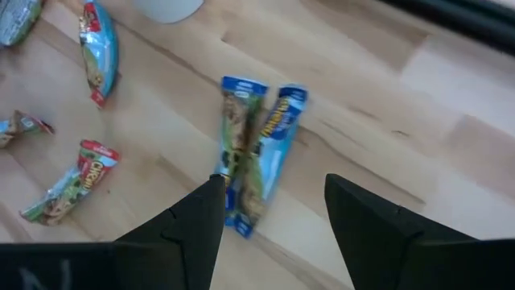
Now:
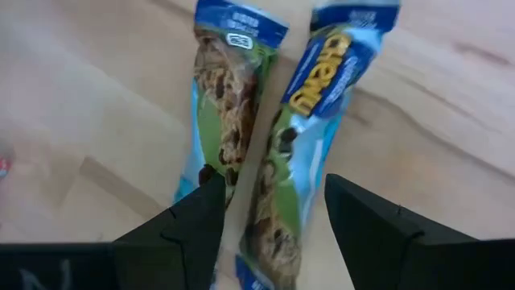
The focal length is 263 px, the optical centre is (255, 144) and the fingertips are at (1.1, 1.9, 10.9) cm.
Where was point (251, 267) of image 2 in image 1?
[239, 214]
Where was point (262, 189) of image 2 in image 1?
[245, 170]
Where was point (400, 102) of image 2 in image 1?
[322, 135]
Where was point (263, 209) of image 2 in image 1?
[245, 179]
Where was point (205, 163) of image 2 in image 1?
[224, 150]
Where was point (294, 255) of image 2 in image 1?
[260, 203]
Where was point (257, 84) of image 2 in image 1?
[250, 113]
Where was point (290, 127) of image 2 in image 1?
[259, 141]
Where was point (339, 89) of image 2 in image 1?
[283, 126]
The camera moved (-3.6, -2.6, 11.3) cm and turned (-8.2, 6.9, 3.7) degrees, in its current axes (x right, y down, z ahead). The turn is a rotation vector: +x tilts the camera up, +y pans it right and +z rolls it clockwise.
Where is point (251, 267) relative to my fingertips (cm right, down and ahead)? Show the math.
Match in image 1: (239, 214)
Lens distortion: small
Corrected for the turn = (239, 214) rotated by (8.2, -6.9, -3.7) degrees = (211, 177)
Disparity in y = 177 - 267 = -90 px
Pixels from centre = 177 - 144 = 33 px
Depth = (focal length * move down - pixels from centre * move ahead) / disparity = (263 * (-2.6) - 33 * 11.3) / (-90) = (-683.8 - 372.9) / (-90) = -1056.7 / (-90) = 11.7 cm
Right of the camera = (x - centre x) * depth / focal length = (251 - 255) * 11.7 / 263 = -0.2 cm
Down from the camera = (y - centre y) * depth / focal length = (267 - 144) * 11.7 / 263 = 5.5 cm
From the fingertips = (right, down, depth) - fingertips = (-0.2, 5.5, 11.7) - (1.1, 1.9, 10.9) = (-1.3, 3.6, 0.8) cm
Would the fingertips close on that exact spot? no
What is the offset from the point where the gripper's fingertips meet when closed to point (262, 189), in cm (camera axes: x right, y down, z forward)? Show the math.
Match in image 1: (245, 170)
Lens distortion: small
Corrected for the turn = (245, 170) rotated by (8.2, -6.9, -3.7) degrees = (214, 134)
Disparity in y = 134 - 189 = -55 px
Pixels from centre = 134 - 144 = -10 px
Depth = (focal length * move down - pixels from centre * move ahead) / disparity = (263 * (-2.6) - (-10) * 11.3) / (-55) = (-683.8 - (-113)) / (-55) = -570.8 / (-55) = 10.4 cm
Right of the camera = (x - centre x) * depth / focal length = (262 - 255) * 10.4 / 263 = 0.3 cm
Down from the camera = (y - centre y) * depth / focal length = (189 - 144) * 10.4 / 263 = 1.8 cm
From the fingertips = (right, down, depth) - fingertips = (0.3, 1.8, 10.4) - (1.1, 1.9, 10.9) = (-0.8, -0.1, -0.5) cm
Would the fingertips close on that exact spot? yes
